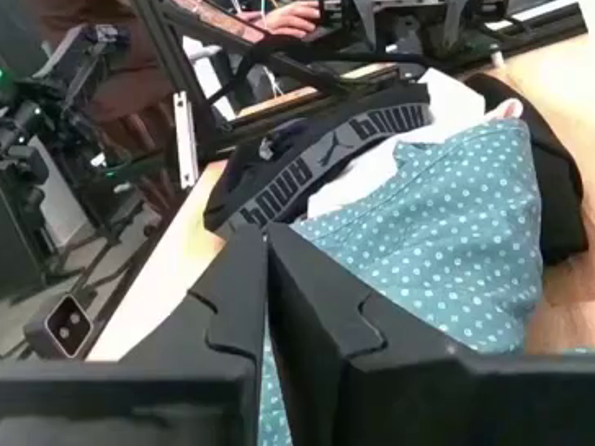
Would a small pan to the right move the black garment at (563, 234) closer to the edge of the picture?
no
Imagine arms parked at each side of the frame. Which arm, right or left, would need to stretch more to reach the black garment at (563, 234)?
left
